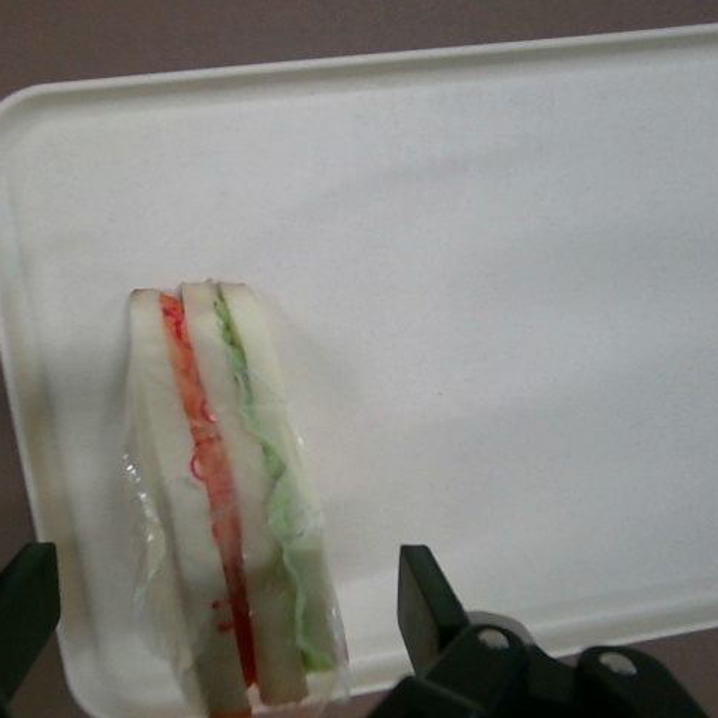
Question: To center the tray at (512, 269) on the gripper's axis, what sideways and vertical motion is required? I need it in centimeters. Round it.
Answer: right by 11 centimeters / up by 8 centimeters

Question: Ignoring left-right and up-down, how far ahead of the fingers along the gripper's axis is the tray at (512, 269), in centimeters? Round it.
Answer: ~10 centimeters

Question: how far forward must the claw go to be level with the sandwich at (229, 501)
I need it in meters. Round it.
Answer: ~0.01 meters

